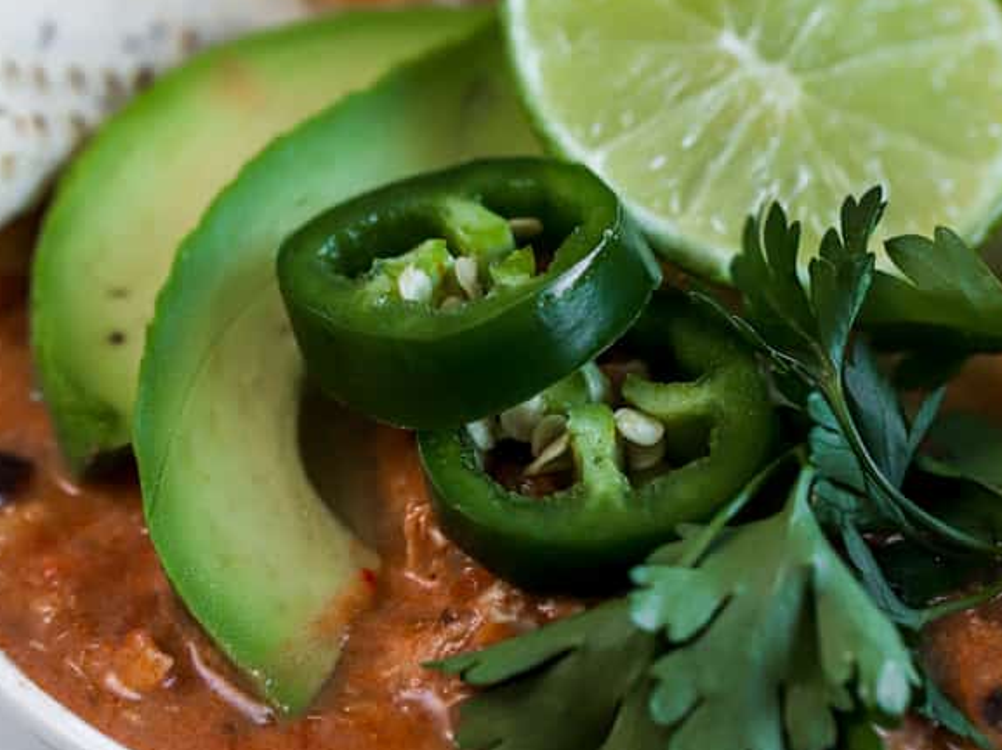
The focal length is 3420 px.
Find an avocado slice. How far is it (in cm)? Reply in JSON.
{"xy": [257, 370], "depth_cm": 30.4}
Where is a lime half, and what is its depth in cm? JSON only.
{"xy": [761, 46], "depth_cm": 33.0}
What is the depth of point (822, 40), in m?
0.331
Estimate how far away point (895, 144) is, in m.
0.325
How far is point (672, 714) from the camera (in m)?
0.265
